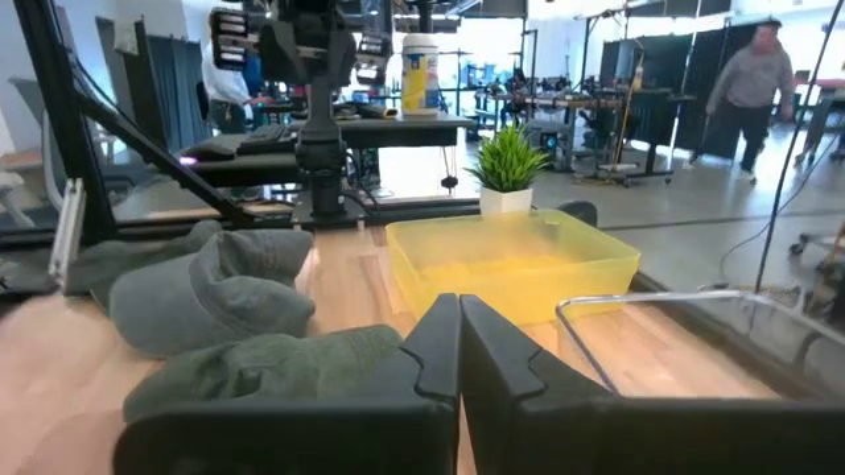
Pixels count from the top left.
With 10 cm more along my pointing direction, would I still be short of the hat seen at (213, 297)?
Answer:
yes
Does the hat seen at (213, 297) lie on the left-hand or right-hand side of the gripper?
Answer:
left
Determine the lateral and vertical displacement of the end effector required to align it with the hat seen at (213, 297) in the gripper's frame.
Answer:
20.2 cm to the left, 13.2 cm down
